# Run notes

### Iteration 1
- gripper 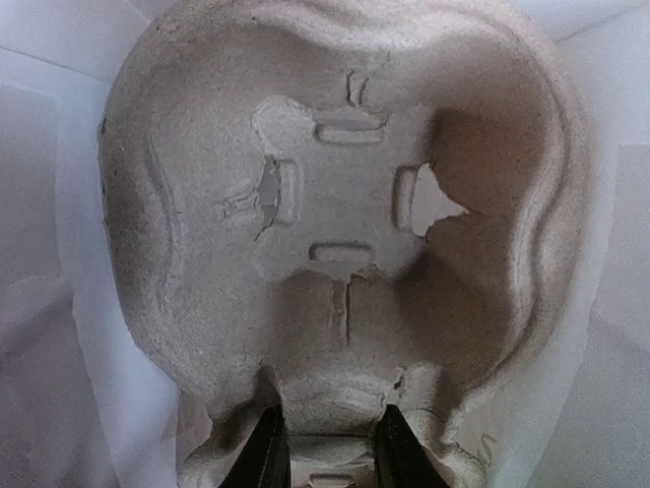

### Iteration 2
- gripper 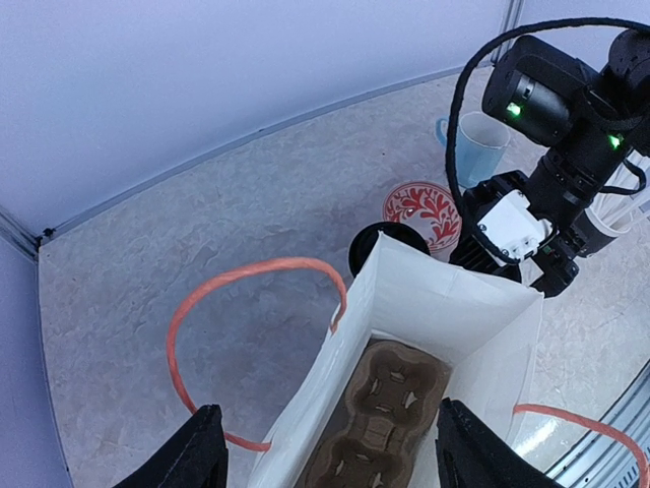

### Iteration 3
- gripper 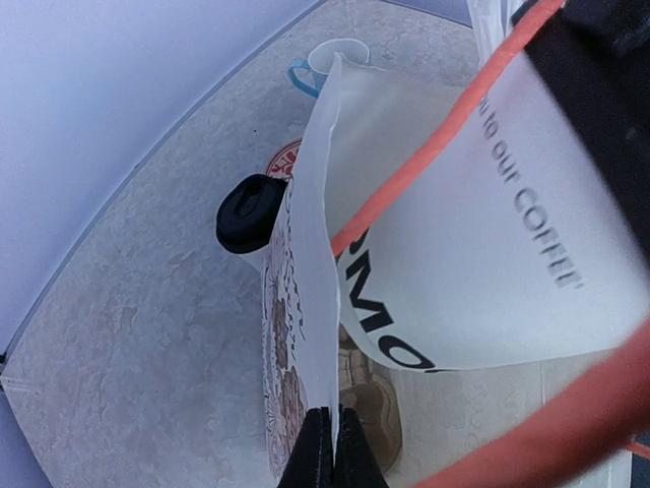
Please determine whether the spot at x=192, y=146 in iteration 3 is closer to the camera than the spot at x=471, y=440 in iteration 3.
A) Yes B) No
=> B) No
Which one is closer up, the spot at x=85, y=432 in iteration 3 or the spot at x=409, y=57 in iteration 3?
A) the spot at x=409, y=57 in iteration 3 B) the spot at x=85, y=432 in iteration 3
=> B) the spot at x=85, y=432 in iteration 3
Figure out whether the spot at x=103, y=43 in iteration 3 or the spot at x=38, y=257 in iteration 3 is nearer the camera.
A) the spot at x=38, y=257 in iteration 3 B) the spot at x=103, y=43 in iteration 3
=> B) the spot at x=103, y=43 in iteration 3
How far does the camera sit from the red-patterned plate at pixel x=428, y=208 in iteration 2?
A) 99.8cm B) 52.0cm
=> B) 52.0cm
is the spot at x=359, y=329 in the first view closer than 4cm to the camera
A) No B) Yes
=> A) No
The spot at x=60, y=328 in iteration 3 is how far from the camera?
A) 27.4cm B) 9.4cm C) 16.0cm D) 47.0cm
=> D) 47.0cm
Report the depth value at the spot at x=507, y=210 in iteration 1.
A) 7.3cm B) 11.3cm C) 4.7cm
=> A) 7.3cm
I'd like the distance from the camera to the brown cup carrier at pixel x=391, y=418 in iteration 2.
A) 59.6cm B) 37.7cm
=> B) 37.7cm
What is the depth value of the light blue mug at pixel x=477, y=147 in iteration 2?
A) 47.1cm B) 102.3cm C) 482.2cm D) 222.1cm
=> A) 47.1cm
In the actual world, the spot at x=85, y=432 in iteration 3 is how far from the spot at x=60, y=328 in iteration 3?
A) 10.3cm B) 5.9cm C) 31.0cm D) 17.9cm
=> D) 17.9cm
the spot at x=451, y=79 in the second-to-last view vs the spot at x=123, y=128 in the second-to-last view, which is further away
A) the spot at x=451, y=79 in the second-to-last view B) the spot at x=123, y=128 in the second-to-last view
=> A) the spot at x=451, y=79 in the second-to-last view
